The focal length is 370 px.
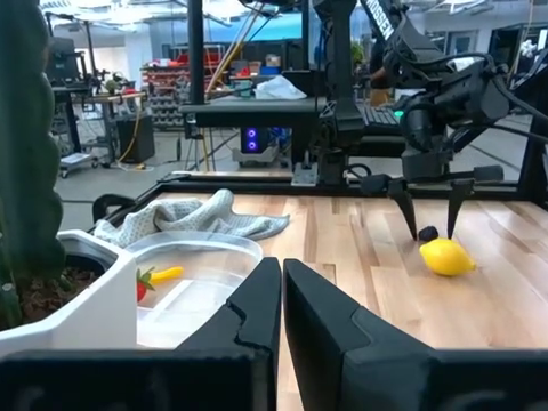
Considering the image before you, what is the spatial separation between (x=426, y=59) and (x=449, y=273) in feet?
0.949

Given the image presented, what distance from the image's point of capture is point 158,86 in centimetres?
489.0

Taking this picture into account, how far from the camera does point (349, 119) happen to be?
2.302ft

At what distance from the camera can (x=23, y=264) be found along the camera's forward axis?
7.93 inches

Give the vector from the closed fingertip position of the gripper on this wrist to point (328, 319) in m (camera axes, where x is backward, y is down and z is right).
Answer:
(0.041, 0.001, 0.008)

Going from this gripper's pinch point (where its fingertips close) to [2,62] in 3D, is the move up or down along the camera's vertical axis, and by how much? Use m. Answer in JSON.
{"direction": "up", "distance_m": 0.091}

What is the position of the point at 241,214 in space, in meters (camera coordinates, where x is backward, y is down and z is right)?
(-0.721, 0.017, -0.065)

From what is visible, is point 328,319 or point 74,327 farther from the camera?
point 74,327

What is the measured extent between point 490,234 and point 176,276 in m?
0.505

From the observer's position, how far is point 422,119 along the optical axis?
53.1cm

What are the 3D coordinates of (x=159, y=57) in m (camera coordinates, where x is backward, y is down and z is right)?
(-4.809, -1.961, -1.527)

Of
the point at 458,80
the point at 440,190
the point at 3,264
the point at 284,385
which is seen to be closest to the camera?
the point at 3,264

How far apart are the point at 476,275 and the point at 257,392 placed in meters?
0.543

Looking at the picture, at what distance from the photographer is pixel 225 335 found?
0.062 metres

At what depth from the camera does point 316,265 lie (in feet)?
1.731

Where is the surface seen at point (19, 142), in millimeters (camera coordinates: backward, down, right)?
(-186, -34, -135)

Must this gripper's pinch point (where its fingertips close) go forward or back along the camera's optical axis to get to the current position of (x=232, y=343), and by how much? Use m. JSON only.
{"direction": "back", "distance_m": 0.050}

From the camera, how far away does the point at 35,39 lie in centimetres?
18.0

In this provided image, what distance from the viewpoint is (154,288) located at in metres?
0.461

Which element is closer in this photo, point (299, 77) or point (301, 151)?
point (301, 151)

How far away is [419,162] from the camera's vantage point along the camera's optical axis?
53.3cm

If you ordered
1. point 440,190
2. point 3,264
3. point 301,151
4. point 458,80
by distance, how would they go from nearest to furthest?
point 3,264
point 458,80
point 440,190
point 301,151

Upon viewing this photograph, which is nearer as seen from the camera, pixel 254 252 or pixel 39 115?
pixel 39 115

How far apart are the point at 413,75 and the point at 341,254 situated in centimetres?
27.4

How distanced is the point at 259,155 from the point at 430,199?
363.1 centimetres

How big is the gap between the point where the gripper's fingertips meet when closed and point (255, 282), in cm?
2.5

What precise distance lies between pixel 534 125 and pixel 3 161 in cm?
85.9
